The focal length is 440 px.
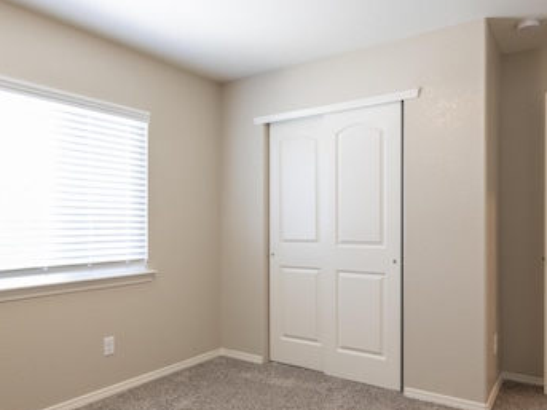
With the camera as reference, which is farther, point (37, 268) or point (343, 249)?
point (343, 249)

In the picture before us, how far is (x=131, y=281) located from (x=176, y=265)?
45cm

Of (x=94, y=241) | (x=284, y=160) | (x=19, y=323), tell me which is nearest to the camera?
(x=19, y=323)

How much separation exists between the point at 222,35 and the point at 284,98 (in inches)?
31.4

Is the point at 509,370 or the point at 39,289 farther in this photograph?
the point at 509,370

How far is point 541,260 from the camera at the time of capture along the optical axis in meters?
3.19

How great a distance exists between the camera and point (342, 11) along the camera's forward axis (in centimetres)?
270

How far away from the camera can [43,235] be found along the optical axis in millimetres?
2773

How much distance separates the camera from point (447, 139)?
2.87 m

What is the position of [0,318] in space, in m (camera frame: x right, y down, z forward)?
(-1.54, 0.64, 2.48)

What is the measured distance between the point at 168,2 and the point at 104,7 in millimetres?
391

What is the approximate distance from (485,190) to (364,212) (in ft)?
2.77

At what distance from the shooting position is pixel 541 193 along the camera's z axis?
126 inches

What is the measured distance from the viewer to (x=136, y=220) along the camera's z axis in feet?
11.0

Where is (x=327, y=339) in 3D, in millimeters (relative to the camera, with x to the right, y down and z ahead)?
(428, 1057, 3404)

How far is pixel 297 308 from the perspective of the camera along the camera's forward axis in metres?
3.61

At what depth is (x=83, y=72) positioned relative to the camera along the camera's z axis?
297 cm

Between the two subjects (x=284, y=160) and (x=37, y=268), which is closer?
(x=37, y=268)

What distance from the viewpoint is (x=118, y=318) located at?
3120mm

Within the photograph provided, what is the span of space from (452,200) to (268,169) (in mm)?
1568

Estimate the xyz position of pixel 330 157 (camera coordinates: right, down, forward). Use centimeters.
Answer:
(45, -36, 342)

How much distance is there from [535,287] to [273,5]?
269cm

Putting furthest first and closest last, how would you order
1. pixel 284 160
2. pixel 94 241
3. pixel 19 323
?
pixel 284 160, pixel 94 241, pixel 19 323
